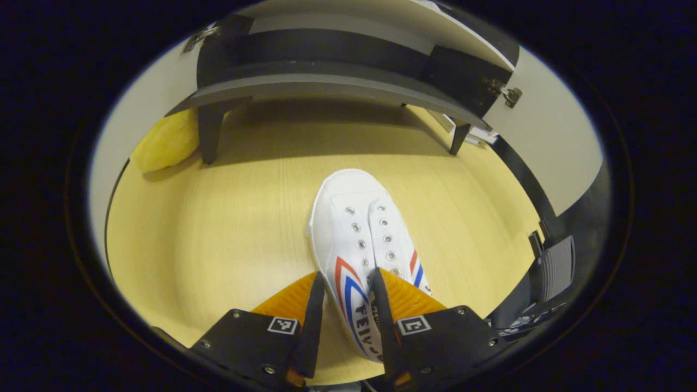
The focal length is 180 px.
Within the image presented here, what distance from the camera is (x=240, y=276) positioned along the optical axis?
12.4 centimetres

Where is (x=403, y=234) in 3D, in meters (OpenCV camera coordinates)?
(0.054, 0.040, 0.161)

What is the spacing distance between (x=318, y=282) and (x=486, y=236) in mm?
261

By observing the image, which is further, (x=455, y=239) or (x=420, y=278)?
(x=455, y=239)

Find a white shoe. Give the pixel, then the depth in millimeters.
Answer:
[357, 229], 151 millimeters

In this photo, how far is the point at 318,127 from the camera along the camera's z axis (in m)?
0.270

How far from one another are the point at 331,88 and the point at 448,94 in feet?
1.041

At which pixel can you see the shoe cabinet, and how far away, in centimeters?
(326, 82), 13.2 centimeters

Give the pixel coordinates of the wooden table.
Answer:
(228,229)

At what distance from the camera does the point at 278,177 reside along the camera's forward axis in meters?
0.197

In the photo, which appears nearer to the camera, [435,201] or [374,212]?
[374,212]

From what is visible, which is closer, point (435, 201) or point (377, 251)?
point (377, 251)

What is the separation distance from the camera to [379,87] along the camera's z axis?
152 mm

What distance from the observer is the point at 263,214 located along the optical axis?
167mm

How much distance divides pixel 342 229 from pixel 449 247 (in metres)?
0.144

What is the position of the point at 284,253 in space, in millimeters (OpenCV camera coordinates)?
(-60, 61, 149)

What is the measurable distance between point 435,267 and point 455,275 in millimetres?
38

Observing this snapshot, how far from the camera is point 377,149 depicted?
0.264m

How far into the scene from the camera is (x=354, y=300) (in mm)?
114

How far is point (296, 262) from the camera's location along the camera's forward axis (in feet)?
0.480
